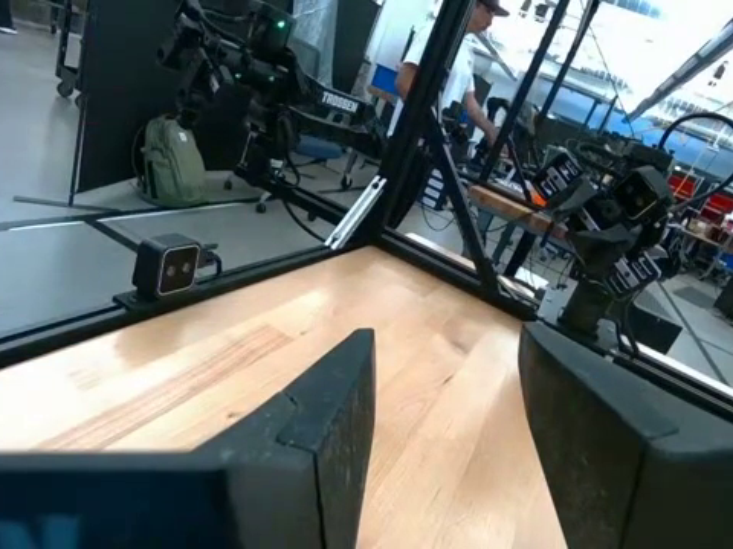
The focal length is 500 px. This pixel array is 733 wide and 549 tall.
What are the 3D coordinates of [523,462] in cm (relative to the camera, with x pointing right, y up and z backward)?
(13.3, -16.0, -40.7)

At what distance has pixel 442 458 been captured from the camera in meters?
0.38

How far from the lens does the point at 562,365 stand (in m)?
0.08

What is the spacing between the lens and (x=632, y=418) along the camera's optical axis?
0.06 m

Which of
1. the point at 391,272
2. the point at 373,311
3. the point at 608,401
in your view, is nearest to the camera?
the point at 608,401

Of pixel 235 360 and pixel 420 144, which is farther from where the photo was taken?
pixel 420 144

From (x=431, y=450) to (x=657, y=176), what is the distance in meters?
0.42

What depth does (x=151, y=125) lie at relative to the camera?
3.05 metres

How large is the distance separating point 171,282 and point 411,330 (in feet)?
0.88

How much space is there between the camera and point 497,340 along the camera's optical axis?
64.5cm

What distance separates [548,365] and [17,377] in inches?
13.38

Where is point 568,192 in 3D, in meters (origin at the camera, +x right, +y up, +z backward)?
(0.247, 0.099, -0.584)

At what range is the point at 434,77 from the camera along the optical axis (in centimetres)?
77.4

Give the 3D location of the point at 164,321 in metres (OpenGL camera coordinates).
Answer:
(-0.169, -0.039, -0.423)

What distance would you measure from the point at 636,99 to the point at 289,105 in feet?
14.95

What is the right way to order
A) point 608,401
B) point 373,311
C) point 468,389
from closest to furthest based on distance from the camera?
1. point 608,401
2. point 468,389
3. point 373,311

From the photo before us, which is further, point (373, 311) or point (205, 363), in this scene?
point (373, 311)

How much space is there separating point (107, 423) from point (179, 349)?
95 mm

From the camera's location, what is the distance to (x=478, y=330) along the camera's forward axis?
2.149 ft

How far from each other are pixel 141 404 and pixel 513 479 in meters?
0.28

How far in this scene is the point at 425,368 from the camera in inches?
19.88

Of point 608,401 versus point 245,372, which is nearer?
point 608,401

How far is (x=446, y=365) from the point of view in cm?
52.9
